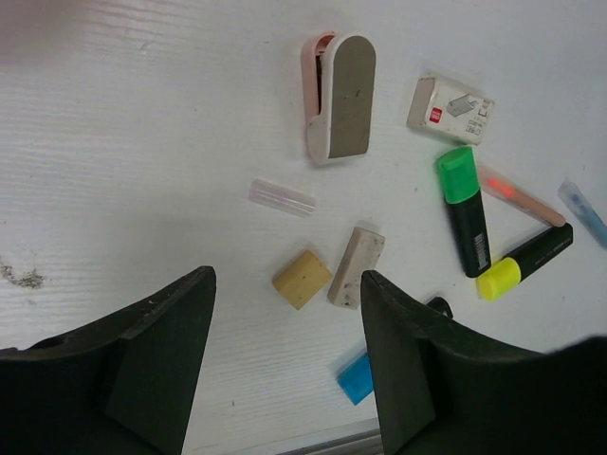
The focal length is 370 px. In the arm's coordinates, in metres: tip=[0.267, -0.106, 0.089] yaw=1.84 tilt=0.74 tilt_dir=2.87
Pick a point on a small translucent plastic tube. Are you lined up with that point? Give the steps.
Small translucent plastic tube: pixel (266, 193)
Going straight down, the gripper lands at: (236, 231)
Offset right in the picture ≈ 0.018 m
Offset up in the picture ≈ 0.021 m
Picture right, in the arm's axes = (cos(yaw), sin(yaw)) = (cos(1.84), sin(1.84)) = (-0.266, 0.964)
Picture up, in the arm's axes = (-sin(yaw), cos(yaw)) = (-0.964, -0.266)
Move = offset right × picture right + offset up × picture up = 0.018 × (-0.266, 0.964) + 0.021 × (-0.964, -0.266) = (-0.025, 0.012) m
Target = tip + move = (0.267, -0.106) + (-0.025, 0.012) = (0.242, -0.094) m
Distance to move = √((-0.025)² + 0.012²) = 0.028 m
Lined up (within 0.02 m)? 0.028 ≥ 0.02, so no
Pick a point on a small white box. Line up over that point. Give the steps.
Small white box: pixel (446, 109)
Going straight down, the gripper lands at: (236, 231)
Offset right in the picture ≈ 0.129 m
Offset up in the picture ≈ 0.069 m
Picture right, in the arm's axes = (cos(yaw), sin(yaw)) = (cos(1.84), sin(1.84)) = (-0.266, 0.964)
Picture up, in the arm's axes = (-sin(yaw), cos(yaw)) = (-0.964, -0.266)
Move = offset right × picture right + offset up × picture up = 0.129 × (-0.266, 0.964) + 0.069 × (-0.964, -0.266) = (-0.101, 0.106) m
Target = tip + move = (0.267, -0.106) + (-0.101, 0.106) = (0.166, 0.000) m
Distance to move = √((-0.101)² + 0.106²) = 0.146 m
Lined up already (within 0.02 m)? 0.146 ≥ 0.02, so no
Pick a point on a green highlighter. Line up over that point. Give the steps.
Green highlighter: pixel (456, 165)
Going straight down, the gripper lands at: (236, 231)
Offset right in the picture ≈ 0.144 m
Offset up in the picture ≈ 0.035 m
Picture right, in the arm's axes = (cos(yaw), sin(yaw)) = (cos(1.84), sin(1.84)) = (-0.266, 0.964)
Picture up, in the arm's axes = (-sin(yaw), cos(yaw)) = (-0.964, -0.266)
Move = offset right × picture right + offset up × picture up = 0.144 × (-0.266, 0.964) + 0.035 × (-0.964, -0.266) = (-0.072, 0.130) m
Target = tip + move = (0.267, -0.106) + (-0.072, 0.130) = (0.195, 0.024) m
Distance to move = √((-0.072)² + 0.130²) = 0.149 m
Lined up already (within 0.02 m)? 0.149 ≥ 0.02, so no
